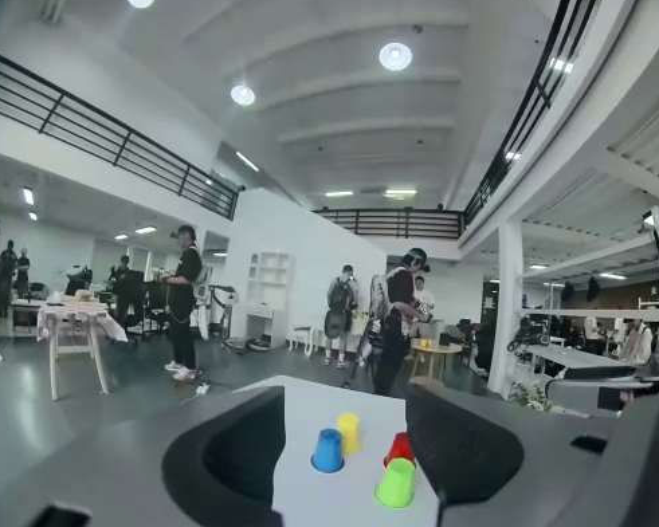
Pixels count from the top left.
[request] how much further back is the spot at (277,293) compared to the blue cup at pixel (328,449)
Give it in centimeters. No need to be exact. Leave out the unit.
[reply] 382
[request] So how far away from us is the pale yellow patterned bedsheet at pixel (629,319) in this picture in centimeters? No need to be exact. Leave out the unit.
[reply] No pale yellow patterned bedsheet in view.
